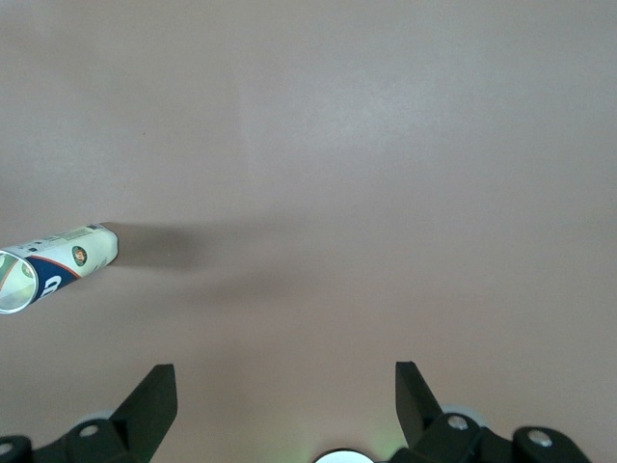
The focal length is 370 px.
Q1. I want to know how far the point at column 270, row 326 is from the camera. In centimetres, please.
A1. about 66.0 centimeters

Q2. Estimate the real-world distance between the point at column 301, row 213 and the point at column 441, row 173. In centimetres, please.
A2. about 23.8 centimeters

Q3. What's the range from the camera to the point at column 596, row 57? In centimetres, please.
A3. about 57.2 centimeters

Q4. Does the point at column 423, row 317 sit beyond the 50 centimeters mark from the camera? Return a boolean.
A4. true

